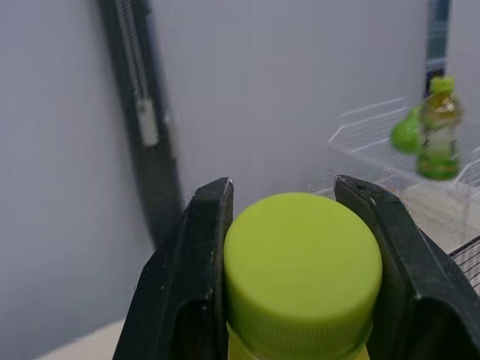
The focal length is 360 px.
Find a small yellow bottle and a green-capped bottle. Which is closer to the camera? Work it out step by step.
Small yellow bottle: pixel (303, 256), depth ≈ 6.8 cm
Green-capped bottle: pixel (442, 112), depth ≈ 52.0 cm
Comparison: 6.8 < 52.0
Answer: small yellow bottle
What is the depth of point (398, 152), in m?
0.69
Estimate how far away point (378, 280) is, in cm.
6.4
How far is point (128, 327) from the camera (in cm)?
5.6
